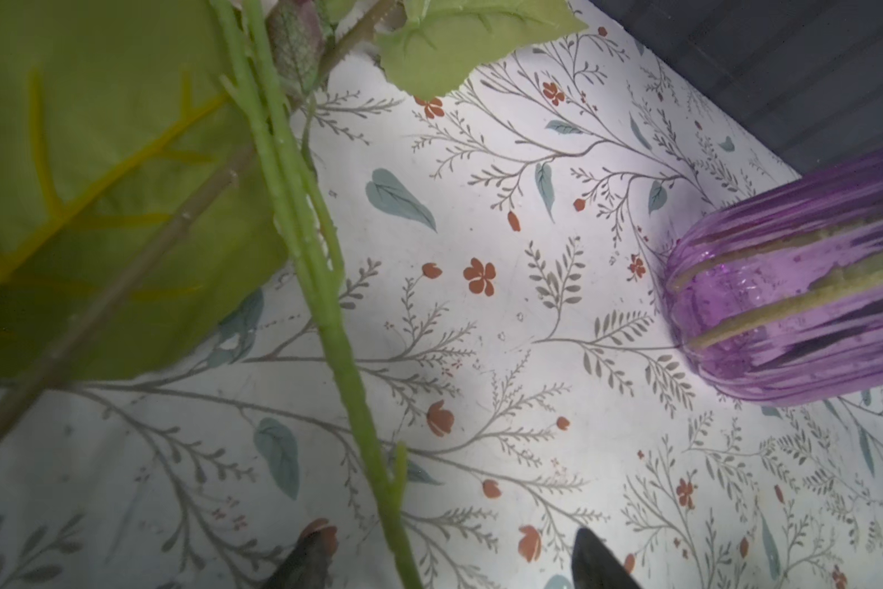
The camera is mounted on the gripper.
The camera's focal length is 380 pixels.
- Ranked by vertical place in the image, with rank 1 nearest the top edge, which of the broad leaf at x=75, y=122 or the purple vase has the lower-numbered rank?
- the broad leaf
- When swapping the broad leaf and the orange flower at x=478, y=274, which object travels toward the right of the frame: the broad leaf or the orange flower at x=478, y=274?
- the broad leaf
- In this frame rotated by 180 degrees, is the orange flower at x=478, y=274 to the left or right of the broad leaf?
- left
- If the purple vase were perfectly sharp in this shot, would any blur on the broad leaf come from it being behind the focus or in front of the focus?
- in front of the focus
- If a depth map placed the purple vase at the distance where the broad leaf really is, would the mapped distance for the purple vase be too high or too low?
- too low
